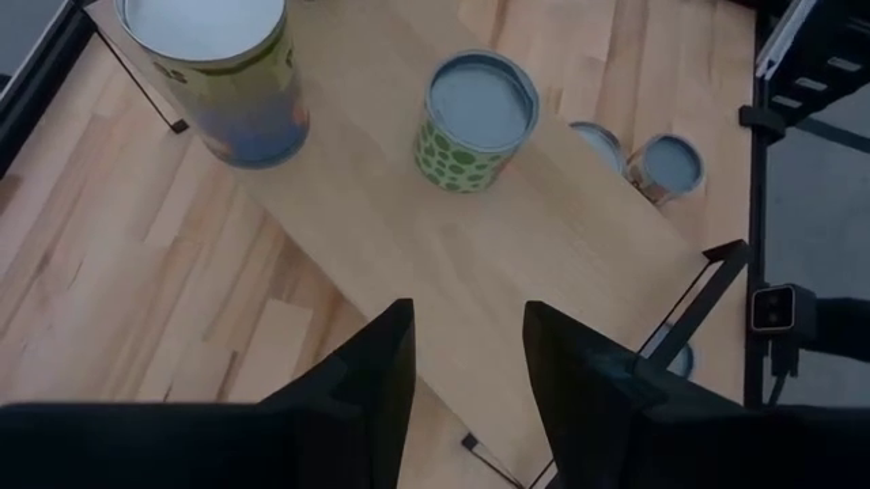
The can located at 481,95 has a width of six centimetres.
The estimate for the length of the can located at 481,95 is eight centimetres.
